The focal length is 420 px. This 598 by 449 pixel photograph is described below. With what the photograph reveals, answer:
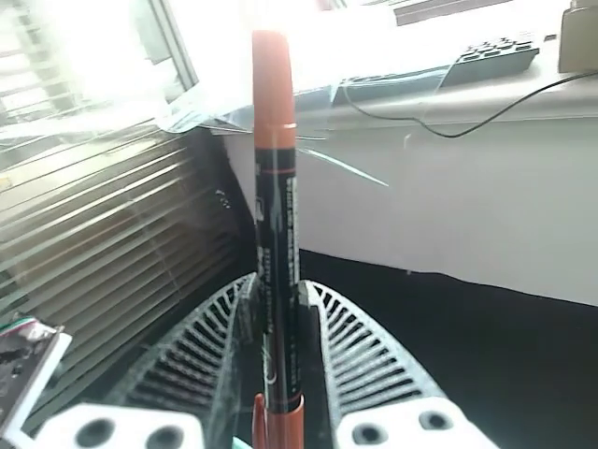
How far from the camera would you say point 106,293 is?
675 millimetres

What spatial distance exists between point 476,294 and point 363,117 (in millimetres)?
298

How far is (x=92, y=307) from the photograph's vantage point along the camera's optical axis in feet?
2.176

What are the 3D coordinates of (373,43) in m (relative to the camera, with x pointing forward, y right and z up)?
(0.611, 0.091, 0.262)

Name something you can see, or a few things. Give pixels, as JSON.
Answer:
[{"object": "slim round marker", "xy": [273, 168]}]

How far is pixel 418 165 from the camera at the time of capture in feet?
1.675

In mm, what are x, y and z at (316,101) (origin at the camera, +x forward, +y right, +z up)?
(523, 7, 153)

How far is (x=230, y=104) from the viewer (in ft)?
1.968

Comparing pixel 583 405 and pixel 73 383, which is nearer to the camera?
pixel 583 405

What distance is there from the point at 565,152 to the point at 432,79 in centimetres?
14.8

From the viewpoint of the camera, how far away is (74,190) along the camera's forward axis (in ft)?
2.029

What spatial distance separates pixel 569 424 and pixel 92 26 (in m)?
0.772

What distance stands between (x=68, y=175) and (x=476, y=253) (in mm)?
579

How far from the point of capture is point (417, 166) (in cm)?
51.2

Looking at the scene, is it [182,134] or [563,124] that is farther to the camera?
[182,134]

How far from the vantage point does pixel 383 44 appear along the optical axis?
0.588 m

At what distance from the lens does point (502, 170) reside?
450 millimetres

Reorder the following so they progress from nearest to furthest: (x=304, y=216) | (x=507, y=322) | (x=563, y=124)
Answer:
(x=563, y=124), (x=507, y=322), (x=304, y=216)
